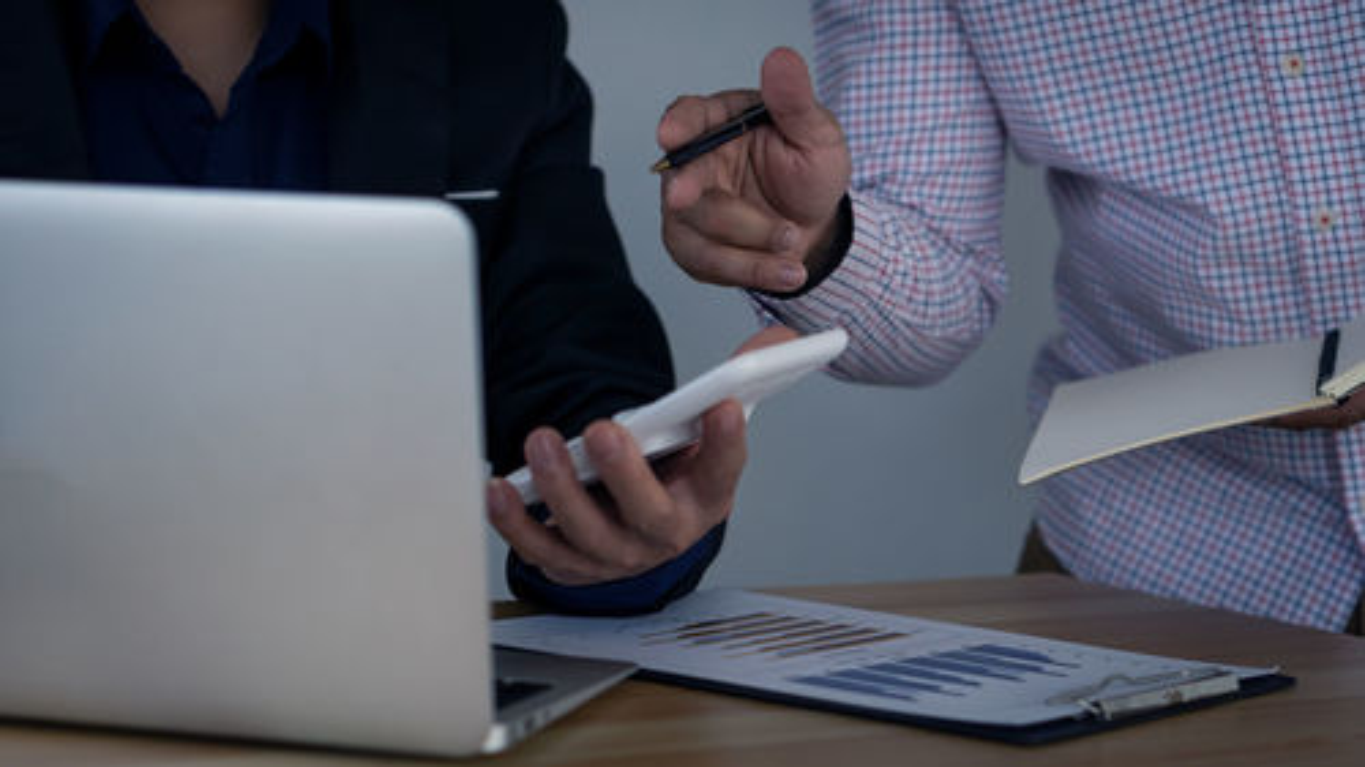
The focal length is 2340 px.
The image puts the black pen at pixel <716, 137> at a depth of 1.122 m.
In this image, the clipboard at pixel <894, 667> is behind the spot at pixel <140, 637> by roughly 0.150 m.
Of the clipboard clip at pixel <1150, 691> and the spot at pixel <1268, 72>, the one in front from the camera's view is the clipboard clip at pixel <1150, 691>.
From where the picture was taken, the spot at pixel <1341, 181> is about 1.418 m away.
The image puts the spot at pixel <965, 55> at a depth of 1.510 m.
